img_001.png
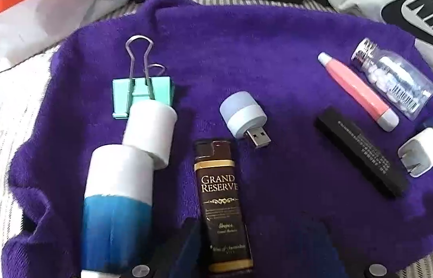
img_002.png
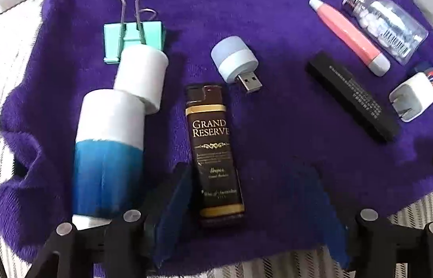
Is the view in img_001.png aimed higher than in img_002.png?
Yes
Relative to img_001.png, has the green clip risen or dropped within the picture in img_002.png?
Risen
